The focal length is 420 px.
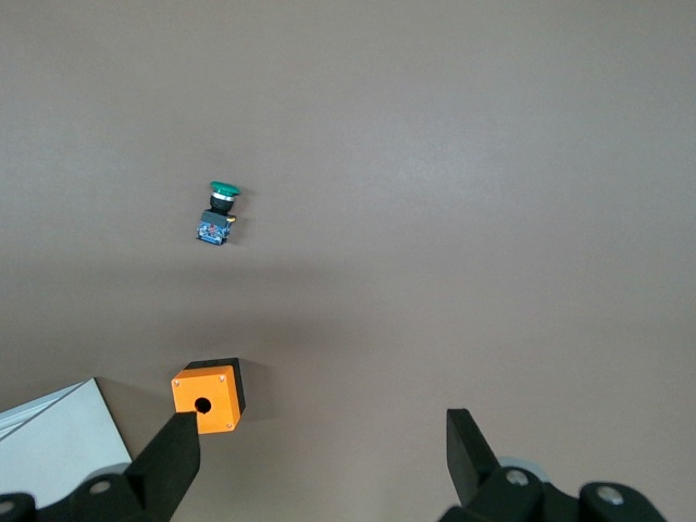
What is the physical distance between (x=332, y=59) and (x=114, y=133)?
304 millimetres

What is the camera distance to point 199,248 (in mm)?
576

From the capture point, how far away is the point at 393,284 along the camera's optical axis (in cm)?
58.1

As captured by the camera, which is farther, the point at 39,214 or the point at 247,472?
the point at 247,472

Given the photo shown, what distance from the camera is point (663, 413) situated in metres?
0.604

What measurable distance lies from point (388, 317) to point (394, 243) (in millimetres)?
104

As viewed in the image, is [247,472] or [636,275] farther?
[247,472]

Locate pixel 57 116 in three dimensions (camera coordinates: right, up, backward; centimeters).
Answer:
(-38.8, 19.3, -55.1)

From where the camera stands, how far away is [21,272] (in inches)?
22.84

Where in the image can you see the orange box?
[209,396]

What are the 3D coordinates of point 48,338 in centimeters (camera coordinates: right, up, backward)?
(-43.1, -10.8, -59.4)

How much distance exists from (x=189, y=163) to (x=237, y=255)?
13.7 centimetres

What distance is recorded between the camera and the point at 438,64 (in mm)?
538

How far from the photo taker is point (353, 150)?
0.555 meters

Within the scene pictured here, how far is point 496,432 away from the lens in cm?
61.1

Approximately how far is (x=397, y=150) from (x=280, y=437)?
44.1cm

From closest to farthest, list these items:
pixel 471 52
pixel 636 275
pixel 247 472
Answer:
pixel 471 52, pixel 636 275, pixel 247 472

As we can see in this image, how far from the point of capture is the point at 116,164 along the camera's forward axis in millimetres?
560
